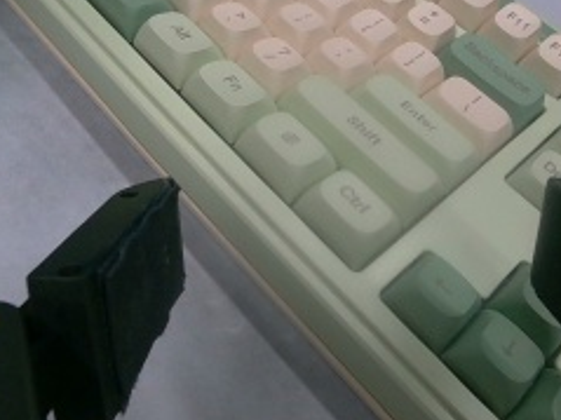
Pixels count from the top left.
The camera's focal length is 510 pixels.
(1) Which is closer to the camera if you compare the point at (510,407) and the point at (477,87)? Format: JSON
Solution: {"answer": "point at (510,407)"}
(2) Range to the point at (19,310), in cm? Roughly is fine. Format: JSON
Solution: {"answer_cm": 7}
(3) Let me check the distance from the point at (426,242) to the point at (477,87). Report lengths in cm. Roughly is fine. Format: JSON
Solution: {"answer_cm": 6}
(4) Depth estimate for the point at (501,80), please. Report lengths in cm. Roughly is fine. Format: JSON
Solution: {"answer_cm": 16}
(5) Work out how far the point at (426,242) is from the camera's viewpoint. Report lengths in cm. Roughly is fine. Format: JSON
Solution: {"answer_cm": 13}
(6) What's the depth of the point at (3,317) in this frame, in cm? Roughly is fine. Format: JSON
Solution: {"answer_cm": 7}
(7) Give me the range from the camera to the point at (287,416). Report lengths in cm. Roughly is fine. Format: JSON
Solution: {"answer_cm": 12}
